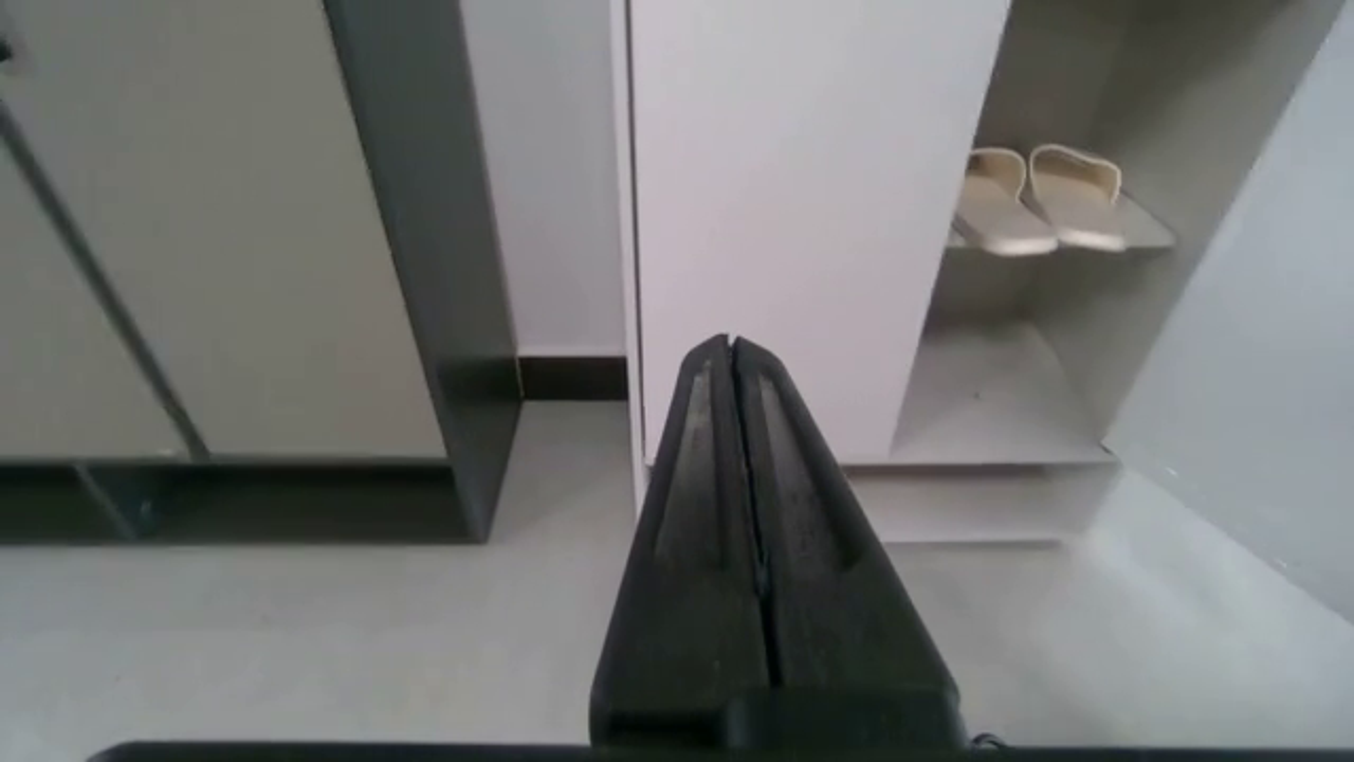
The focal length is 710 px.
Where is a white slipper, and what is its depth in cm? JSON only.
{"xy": [1073, 178], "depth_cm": 67.0}
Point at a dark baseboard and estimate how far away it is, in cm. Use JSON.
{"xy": [557, 377], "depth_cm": 96.6}
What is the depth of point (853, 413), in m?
0.67
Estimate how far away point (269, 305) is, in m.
0.59
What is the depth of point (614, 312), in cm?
90.4
